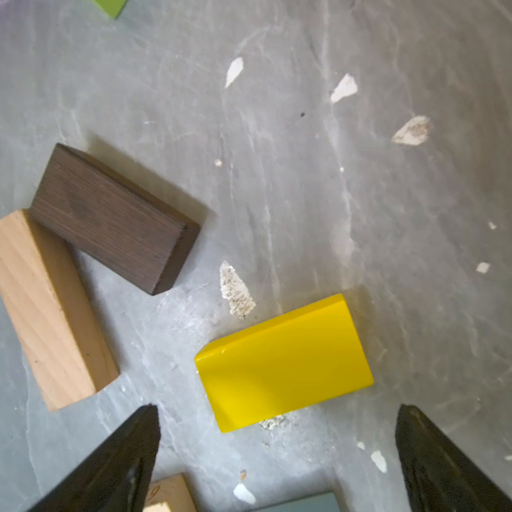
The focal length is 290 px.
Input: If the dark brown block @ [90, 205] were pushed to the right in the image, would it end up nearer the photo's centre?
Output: yes
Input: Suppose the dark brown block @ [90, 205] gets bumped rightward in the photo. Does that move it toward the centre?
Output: yes
